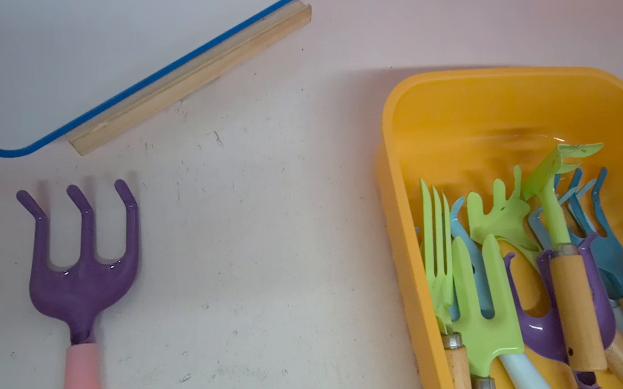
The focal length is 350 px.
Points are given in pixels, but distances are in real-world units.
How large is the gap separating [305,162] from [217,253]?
0.106 meters

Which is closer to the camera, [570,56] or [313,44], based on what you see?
[313,44]

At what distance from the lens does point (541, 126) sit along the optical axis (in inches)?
13.42

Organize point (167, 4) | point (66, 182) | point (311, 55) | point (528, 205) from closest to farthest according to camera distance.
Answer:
point (167, 4)
point (66, 182)
point (528, 205)
point (311, 55)

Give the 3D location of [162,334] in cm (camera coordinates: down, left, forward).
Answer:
(9.4, 10.7, 24.0)

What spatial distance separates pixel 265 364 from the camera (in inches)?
9.48

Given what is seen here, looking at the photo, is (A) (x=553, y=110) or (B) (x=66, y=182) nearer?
(B) (x=66, y=182)

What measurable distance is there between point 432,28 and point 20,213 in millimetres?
426

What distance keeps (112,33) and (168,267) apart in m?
0.151

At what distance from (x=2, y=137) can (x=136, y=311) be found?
13.3cm

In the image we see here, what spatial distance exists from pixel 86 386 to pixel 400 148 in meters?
0.294

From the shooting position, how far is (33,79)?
218 mm

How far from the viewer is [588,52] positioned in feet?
1.412

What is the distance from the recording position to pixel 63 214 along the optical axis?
0.874ft

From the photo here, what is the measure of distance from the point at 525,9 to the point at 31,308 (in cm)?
57.7

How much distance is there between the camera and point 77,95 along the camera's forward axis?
245mm

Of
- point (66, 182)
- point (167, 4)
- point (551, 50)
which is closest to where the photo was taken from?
point (167, 4)

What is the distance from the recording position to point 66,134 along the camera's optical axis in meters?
0.255

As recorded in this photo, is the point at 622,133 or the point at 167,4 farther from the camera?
the point at 622,133

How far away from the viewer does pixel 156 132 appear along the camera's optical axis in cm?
30.5

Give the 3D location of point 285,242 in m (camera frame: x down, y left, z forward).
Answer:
(0.038, 0.021, 0.280)

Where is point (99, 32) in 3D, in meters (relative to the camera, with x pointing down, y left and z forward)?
(-0.093, 0.132, 0.230)

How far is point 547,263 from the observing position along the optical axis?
0.904 ft
